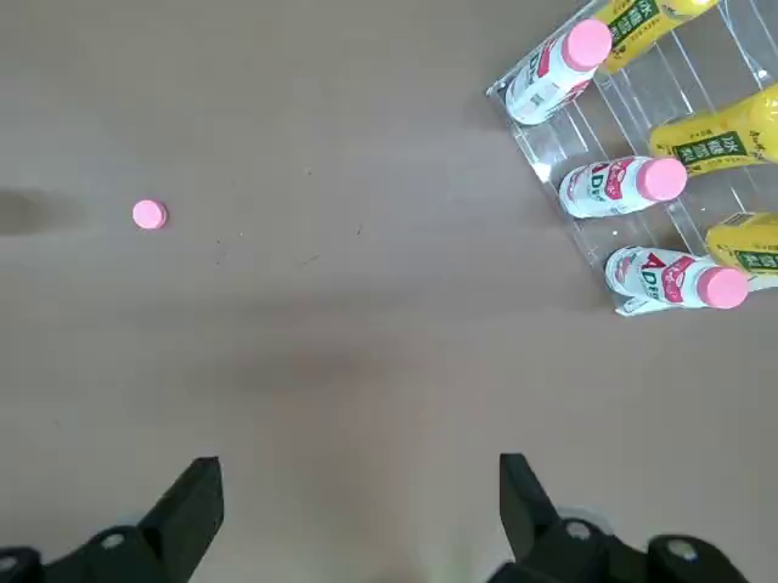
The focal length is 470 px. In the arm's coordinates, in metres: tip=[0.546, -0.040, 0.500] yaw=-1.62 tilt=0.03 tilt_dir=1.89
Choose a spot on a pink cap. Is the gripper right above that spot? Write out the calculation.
Pink cap: pixel (587, 43)
Where the gripper would land: (394, 288)
Error right in the picture ≈ 0.178 m
Error up in the picture ≈ 0.240 m
Picture right, in the arm's axes = (cos(yaw), sin(yaw)) = (cos(-1.62), sin(-1.62)) = (-0.049, -0.999)
Picture up, in the arm's axes = (-sin(yaw), cos(yaw)) = (0.999, -0.049)
Move = error right × picture right + error up × picture up = 0.178 × (-0.049, -0.999) + 0.240 × (0.999, -0.049) = (0.231, -0.190) m
Goal = tip + move = (0.546, -0.040) + (0.231, -0.190) = (0.777, -0.230) m
Length of the move = √(0.231² + (-0.190)²) = 0.299 m
Lined up (within 0.02 m)? 0.299 ≥ 0.02, so no
